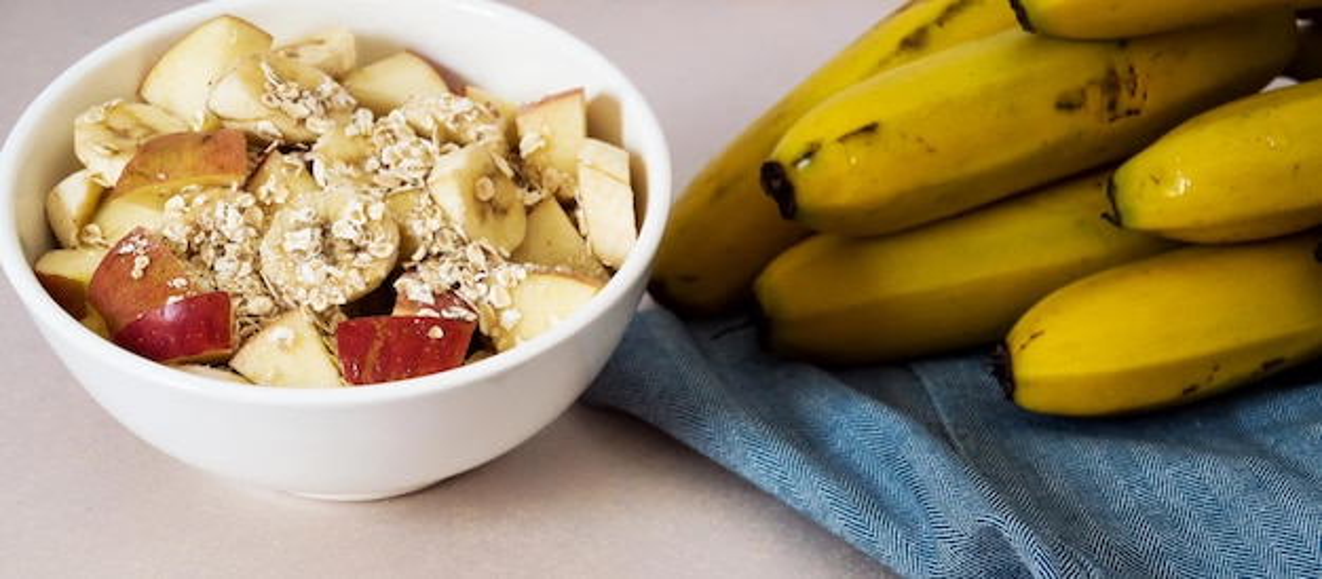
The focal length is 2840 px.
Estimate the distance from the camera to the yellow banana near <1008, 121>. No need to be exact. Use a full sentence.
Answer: The yellow banana near <1008, 121> appears at a camera distance of 66 centimeters.
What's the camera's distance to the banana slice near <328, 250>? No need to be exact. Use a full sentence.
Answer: The distance between the lens and the banana slice near <328, 250> is 63 centimeters.
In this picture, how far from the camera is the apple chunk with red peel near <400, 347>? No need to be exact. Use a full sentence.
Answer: Looking through the camera, the apple chunk with red peel near <400, 347> is about 61 centimeters away.
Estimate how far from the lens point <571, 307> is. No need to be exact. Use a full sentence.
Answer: The distance from the camera to point <571, 307> is 62 centimeters.
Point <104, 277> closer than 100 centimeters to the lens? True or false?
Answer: True
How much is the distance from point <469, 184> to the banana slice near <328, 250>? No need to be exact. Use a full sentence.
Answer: The straight-line distance between point <469, 184> and the banana slice near <328, 250> is 4 centimeters.
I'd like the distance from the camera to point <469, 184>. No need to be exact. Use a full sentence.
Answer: From where the picture was taken, point <469, 184> is about 64 centimeters away.
